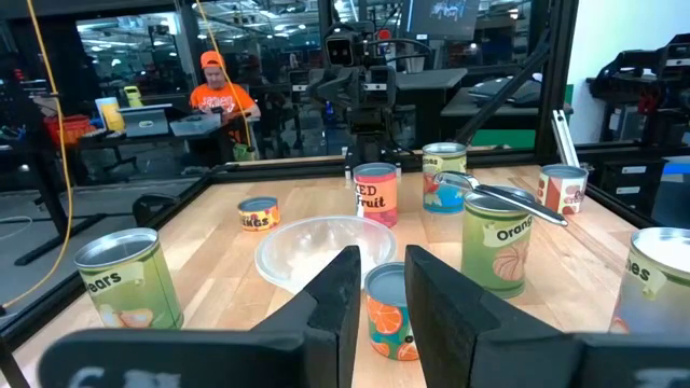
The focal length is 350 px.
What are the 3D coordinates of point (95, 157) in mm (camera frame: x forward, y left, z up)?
(3650, 2667, 422)

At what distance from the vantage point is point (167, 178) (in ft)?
11.36

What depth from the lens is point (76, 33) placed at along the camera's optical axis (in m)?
3.23

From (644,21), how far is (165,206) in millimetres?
3578

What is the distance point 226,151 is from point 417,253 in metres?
2.30

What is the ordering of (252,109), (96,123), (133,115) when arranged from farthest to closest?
(252,109), (96,123), (133,115)

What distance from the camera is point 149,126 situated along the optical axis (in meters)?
2.04

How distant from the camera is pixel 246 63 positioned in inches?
135.52

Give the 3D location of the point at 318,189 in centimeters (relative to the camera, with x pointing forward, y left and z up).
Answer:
(70.6, 5.9, 1.8)

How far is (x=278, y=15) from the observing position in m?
3.40

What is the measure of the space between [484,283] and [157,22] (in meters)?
3.96

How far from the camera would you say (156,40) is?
131.82 inches

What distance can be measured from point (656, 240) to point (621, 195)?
592 mm

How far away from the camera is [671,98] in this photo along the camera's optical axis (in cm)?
66.5

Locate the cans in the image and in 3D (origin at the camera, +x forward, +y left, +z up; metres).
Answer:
(504,241), at (0.333, -0.149, -0.042)

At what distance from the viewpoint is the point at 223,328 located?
13.73 inches

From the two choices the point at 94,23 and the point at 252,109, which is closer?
the point at 252,109

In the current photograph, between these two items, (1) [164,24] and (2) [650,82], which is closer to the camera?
(2) [650,82]
